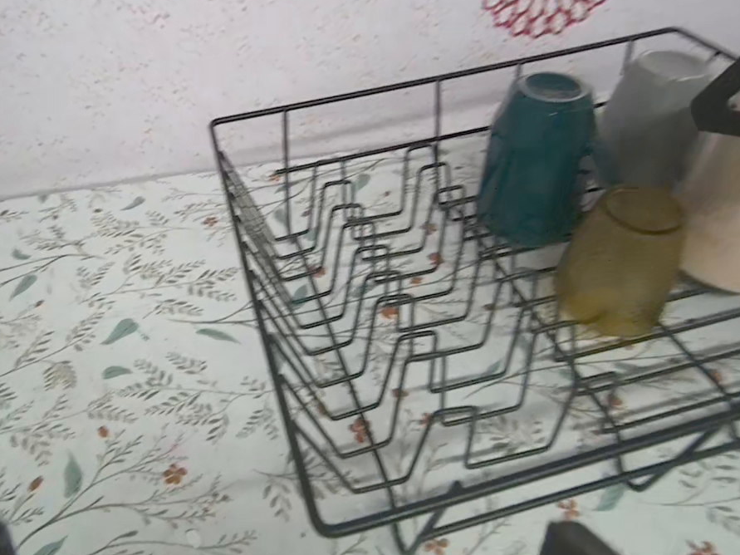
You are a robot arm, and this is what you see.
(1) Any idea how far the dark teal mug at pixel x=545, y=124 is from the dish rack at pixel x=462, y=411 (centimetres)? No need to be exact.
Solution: Approx. 20 cm
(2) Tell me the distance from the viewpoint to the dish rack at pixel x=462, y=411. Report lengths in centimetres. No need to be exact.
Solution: Approx. 37 cm
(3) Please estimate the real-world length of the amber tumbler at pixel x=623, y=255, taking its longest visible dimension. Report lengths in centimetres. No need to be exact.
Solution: Approx. 10 cm
